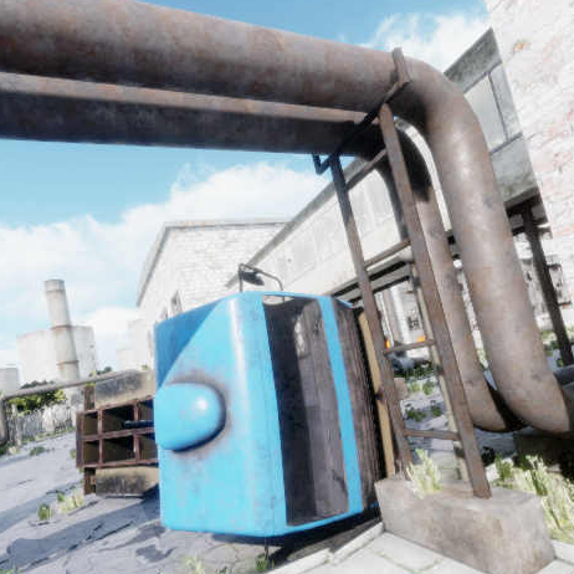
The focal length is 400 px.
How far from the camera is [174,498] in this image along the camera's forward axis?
15.3 ft

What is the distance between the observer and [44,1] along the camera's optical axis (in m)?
2.95

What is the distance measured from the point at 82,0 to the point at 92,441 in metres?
9.81

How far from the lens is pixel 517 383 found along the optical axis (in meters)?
4.26

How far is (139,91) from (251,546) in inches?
218

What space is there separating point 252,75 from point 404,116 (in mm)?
2026

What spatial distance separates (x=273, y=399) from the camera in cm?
453

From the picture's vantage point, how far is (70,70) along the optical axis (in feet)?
10.5

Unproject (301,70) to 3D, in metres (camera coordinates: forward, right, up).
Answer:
(3.93, 0.13, 1.97)

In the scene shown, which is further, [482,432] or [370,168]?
[482,432]

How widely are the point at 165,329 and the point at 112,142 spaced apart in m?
2.39

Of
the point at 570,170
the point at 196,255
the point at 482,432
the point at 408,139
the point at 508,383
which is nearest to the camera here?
the point at 570,170

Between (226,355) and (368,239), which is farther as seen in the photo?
(368,239)

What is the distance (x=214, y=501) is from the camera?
4.30 meters

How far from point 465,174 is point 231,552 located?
18.2 ft

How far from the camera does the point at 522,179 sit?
7808 millimetres

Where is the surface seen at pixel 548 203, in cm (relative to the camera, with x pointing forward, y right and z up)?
(357, 227, 70)

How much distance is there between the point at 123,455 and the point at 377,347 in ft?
25.9

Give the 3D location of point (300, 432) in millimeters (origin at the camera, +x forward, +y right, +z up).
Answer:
(5929, 202, -2276)

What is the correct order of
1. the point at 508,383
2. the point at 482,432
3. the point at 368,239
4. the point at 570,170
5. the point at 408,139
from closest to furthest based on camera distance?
the point at 570,170
the point at 508,383
the point at 408,139
the point at 482,432
the point at 368,239

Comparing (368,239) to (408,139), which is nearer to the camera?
(408,139)

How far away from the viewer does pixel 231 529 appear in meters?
4.10

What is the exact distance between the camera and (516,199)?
26.8 ft
